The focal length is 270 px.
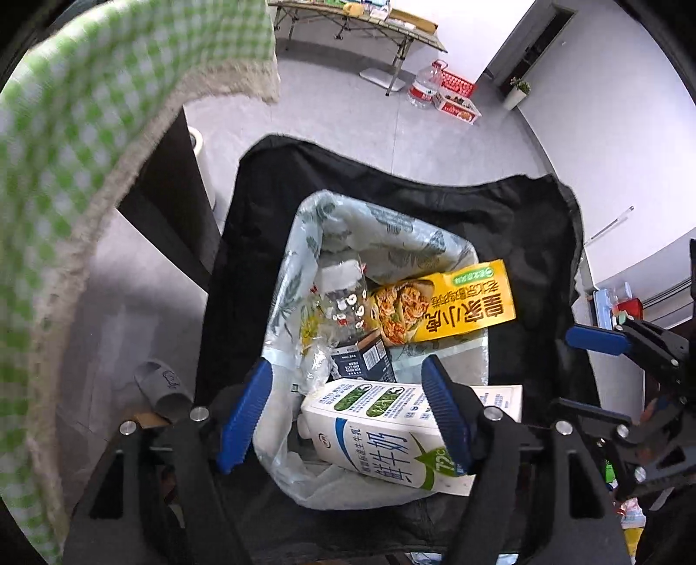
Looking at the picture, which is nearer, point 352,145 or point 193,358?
point 193,358

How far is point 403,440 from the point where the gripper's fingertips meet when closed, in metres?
0.104

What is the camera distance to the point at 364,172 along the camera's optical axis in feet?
1.190

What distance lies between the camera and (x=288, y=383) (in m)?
0.186

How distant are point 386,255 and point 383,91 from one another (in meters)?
1.691

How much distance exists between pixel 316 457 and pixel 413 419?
12.9 cm

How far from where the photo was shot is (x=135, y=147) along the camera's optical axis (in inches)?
3.72

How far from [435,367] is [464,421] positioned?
1.35 inches

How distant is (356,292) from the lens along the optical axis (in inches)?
10.97

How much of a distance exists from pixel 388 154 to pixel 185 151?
1.115 meters

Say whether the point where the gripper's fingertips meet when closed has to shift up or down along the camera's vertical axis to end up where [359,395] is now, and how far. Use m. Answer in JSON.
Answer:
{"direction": "down", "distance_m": 0.065}

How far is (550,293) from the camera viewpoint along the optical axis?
0.856ft

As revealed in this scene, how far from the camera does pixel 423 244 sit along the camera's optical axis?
0.860 feet

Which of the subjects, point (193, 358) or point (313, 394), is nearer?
point (313, 394)

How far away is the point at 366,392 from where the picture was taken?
0.248m

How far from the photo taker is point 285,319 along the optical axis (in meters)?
0.192

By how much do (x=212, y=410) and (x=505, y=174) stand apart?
6.326 feet

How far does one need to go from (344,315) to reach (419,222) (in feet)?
0.407

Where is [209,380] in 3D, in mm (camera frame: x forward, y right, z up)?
(298, -171, -112)

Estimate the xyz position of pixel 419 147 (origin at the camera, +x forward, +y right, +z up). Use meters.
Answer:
(1.225, 0.400, 0.764)

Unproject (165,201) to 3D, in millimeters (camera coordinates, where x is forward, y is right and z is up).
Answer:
(210, -176, 89)

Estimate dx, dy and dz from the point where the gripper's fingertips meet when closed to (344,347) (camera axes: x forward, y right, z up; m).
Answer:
(0.161, 0.001, -0.026)

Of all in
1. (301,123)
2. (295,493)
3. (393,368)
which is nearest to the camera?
(295,493)

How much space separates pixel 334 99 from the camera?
1202 millimetres

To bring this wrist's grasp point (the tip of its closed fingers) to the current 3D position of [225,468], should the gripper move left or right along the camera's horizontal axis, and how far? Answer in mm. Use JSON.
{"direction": "left", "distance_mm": 33}

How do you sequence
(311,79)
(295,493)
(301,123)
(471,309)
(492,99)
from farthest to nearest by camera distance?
1. (492,99)
2. (311,79)
3. (301,123)
4. (471,309)
5. (295,493)
